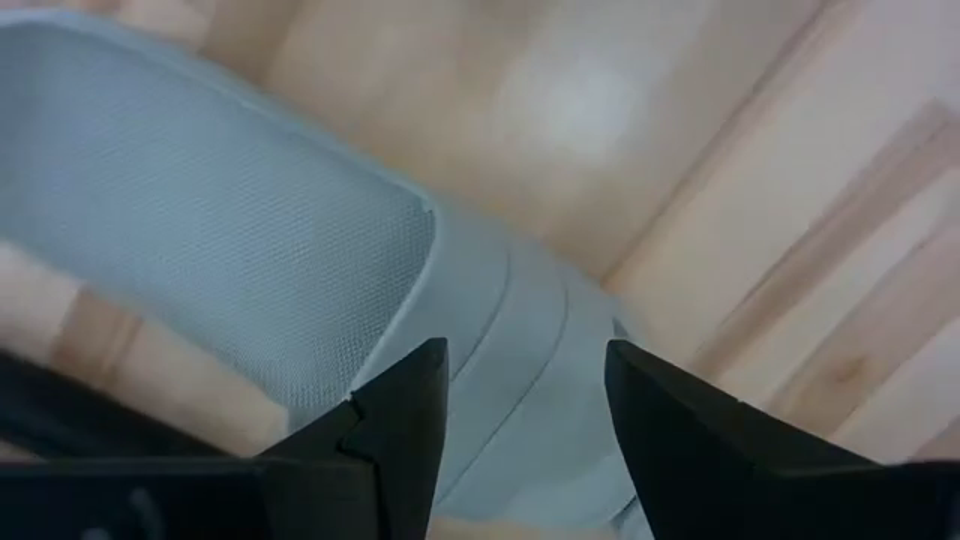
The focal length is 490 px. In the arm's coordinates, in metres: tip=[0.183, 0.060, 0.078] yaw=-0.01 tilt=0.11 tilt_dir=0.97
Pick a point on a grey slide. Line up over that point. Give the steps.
Grey slide: at (287, 242)
Where the gripper would land: (513, 314)
Gap right in the image ~ -0.071 m
Gap up in the image ~ 0.017 m
Image right, in the arm's axes = (cos(yaw), sin(yaw)) = (cos(-0.01), sin(-0.01)) = (1.000, -0.010)
Image up, in the arm's axes = (-sin(yaw), cos(yaw)) = (0.010, 1.000)
Move = gap right * image right + gap up * image up = -0.071 * (1.000, -0.010) + 0.017 * (0.010, 1.000) = (-0.071, 0.018) m
New position = tip + move = (0.183, 0.060) + (-0.071, 0.018) = (0.112, 0.078) m
Length of the move = sqrt((-0.071)**2 + 0.018**2) = 0.073 m
Lined up to begin with (within 0.02 m)? 0.073 >= 0.02, so no
